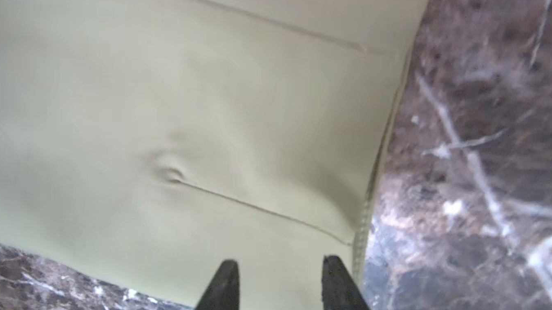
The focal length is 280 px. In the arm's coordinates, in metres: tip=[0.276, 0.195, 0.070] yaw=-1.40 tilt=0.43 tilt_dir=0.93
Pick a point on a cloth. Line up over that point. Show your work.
Cloth: at (149, 60)
Going straight down, the gripper lands at: (309, 203)
Offset right in the image ≈ -0.079 m
Offset up in the image ≈ 0.070 m
Image right, in the arm's axes = (cos(yaw), sin(yaw)) = (cos(-1.40), sin(-1.40)) = (0.170, -0.985)
Image up, in the arm's axes = (-sin(yaw), cos(yaw)) = (0.985, 0.170)
Move = offset right × image right + offset up × image up = -0.079 × (0.170, -0.985) + 0.070 × (0.985, 0.170) = (0.056, 0.090) m
Target = tip + move = (0.276, 0.195) + (0.056, 0.090) = (0.332, 0.285) m
Length of the move = √(0.056² + 0.090²) = 0.106 m
Lined up before moving (within 0.02 m)? 0.106 ≥ 0.02, so no
